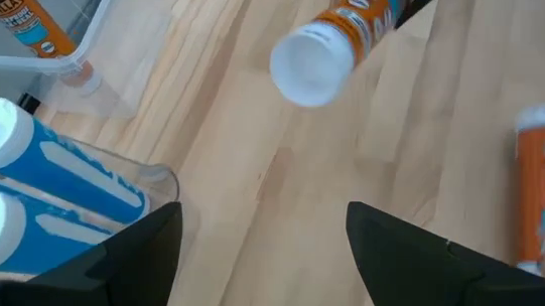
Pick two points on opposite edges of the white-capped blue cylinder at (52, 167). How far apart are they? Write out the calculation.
Real span ≈ 4.5 cm
Edge pixels: (44, 190), (65, 138)
Span in the image = √((65 - 44)² + (190 - 138)²) = 56 px
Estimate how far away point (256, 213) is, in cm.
38.6
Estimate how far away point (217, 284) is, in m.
0.36
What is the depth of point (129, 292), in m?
0.07
